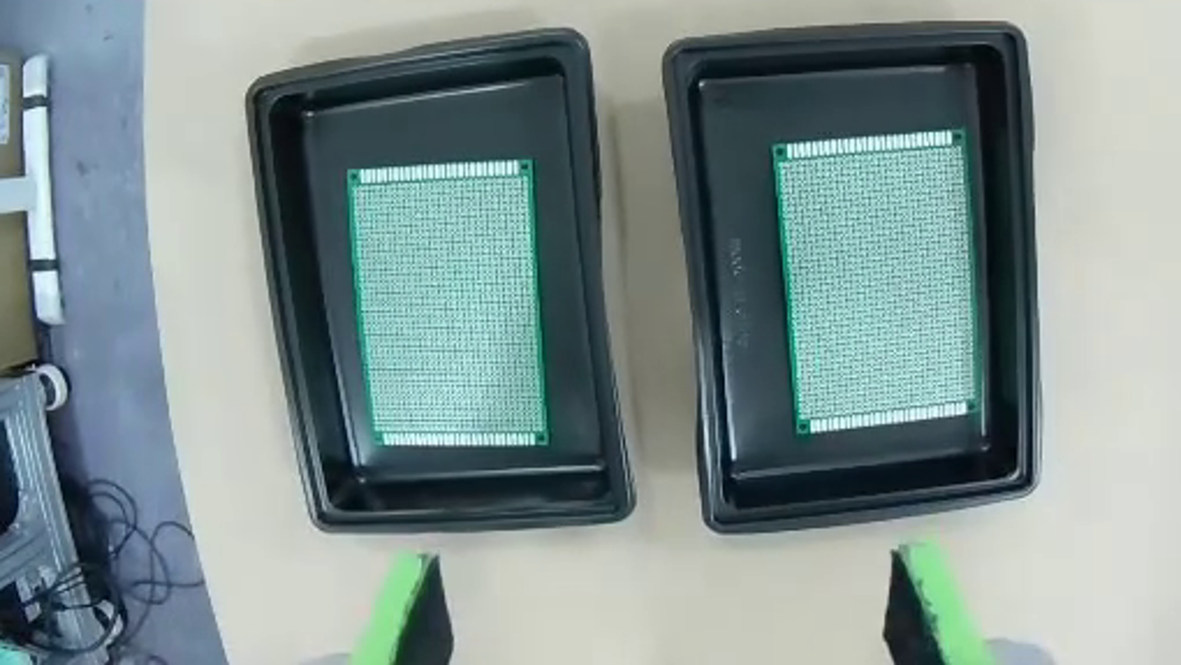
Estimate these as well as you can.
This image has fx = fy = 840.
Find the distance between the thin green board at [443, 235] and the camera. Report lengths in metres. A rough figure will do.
0.33 m
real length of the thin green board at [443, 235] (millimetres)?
118 mm
